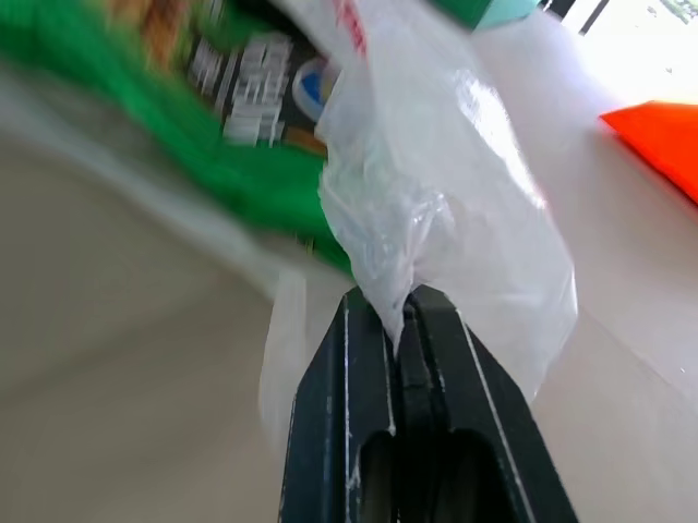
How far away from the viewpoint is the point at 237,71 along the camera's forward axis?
0.150 metres

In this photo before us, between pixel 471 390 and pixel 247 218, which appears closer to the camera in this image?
pixel 471 390

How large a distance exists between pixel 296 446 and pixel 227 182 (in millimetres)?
101

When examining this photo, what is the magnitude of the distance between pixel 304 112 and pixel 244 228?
4.5 cm

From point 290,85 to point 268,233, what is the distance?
0.055m

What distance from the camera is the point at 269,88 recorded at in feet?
0.490

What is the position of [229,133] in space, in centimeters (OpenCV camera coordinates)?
(-3.8, -4.2, 14.2)

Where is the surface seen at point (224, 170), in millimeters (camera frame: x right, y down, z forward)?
(-39, -29, 140)

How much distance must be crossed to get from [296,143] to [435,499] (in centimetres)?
11.3

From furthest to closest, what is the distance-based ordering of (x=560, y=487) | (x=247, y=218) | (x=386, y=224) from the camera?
(x=247, y=218)
(x=386, y=224)
(x=560, y=487)

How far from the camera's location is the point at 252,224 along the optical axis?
0.139m

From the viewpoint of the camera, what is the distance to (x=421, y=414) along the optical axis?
0.194ft

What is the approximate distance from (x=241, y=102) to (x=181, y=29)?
3.8 centimetres

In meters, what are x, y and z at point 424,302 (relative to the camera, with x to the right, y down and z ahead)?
(0.014, 0.007, 0.074)

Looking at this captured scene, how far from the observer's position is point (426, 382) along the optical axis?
0.061 meters

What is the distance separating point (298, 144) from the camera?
14.2cm

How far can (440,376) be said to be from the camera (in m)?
0.060

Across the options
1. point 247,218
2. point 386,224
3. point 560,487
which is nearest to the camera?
point 560,487

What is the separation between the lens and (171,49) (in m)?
0.150

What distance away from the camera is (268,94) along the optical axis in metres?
0.148

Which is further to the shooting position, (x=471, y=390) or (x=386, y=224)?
(x=386, y=224)
